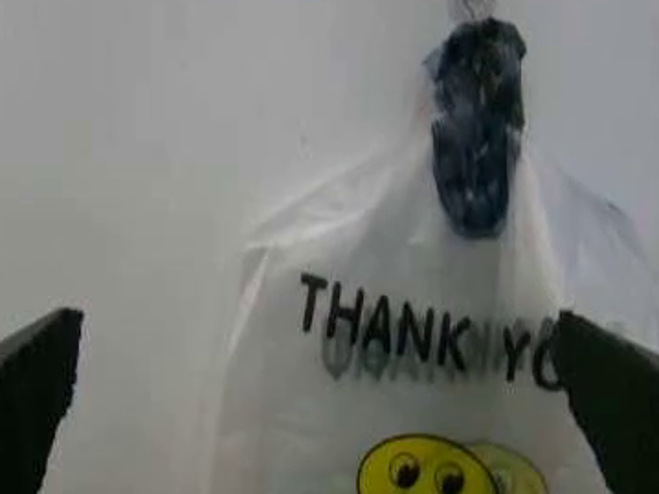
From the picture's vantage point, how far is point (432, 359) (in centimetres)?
44.0

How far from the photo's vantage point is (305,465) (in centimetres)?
40.7

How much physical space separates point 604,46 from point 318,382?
32.0 cm

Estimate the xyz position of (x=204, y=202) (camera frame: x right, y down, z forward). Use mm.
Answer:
(-86, -23, 410)

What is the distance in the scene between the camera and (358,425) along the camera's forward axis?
1.383ft

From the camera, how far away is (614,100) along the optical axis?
53.1 centimetres

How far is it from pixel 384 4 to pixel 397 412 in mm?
221

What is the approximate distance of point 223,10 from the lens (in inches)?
16.21

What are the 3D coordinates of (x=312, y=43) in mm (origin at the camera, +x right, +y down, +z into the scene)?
(-12, -107, 435)

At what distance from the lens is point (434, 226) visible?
0.444 m

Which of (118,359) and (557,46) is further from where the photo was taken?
(557,46)

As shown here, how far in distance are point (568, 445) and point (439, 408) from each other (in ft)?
0.304

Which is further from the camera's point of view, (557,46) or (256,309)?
(557,46)

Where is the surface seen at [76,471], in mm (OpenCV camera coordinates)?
(-172, 114, 383)

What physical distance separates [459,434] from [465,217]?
0.390 feet

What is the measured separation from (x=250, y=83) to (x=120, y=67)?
0.088 meters

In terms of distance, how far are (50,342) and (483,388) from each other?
38.7cm

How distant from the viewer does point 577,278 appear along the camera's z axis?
45.9 centimetres

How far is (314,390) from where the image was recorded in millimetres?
410

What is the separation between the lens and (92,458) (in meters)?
0.386
